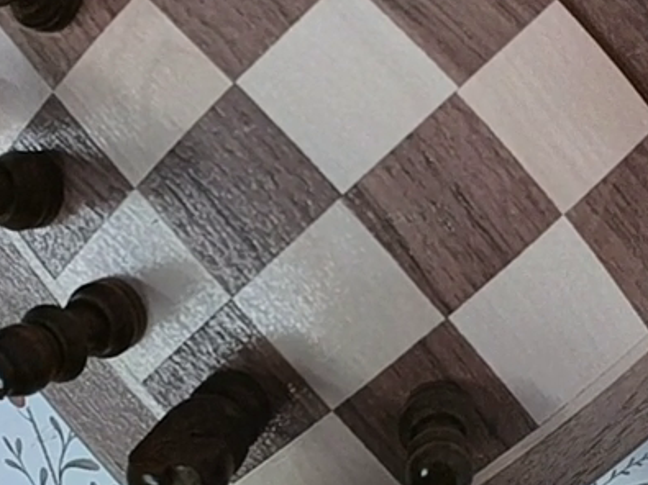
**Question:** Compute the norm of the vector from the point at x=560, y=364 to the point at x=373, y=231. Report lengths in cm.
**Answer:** 4.6 centimeters.

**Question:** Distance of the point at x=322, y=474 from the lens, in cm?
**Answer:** 11.2 centimeters.

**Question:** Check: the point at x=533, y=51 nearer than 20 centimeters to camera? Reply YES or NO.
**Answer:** YES.

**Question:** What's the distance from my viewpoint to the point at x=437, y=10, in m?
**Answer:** 0.099 meters.

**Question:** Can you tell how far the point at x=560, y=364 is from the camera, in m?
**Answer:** 0.102 meters.

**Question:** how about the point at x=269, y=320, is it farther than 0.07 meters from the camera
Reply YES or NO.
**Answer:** YES.

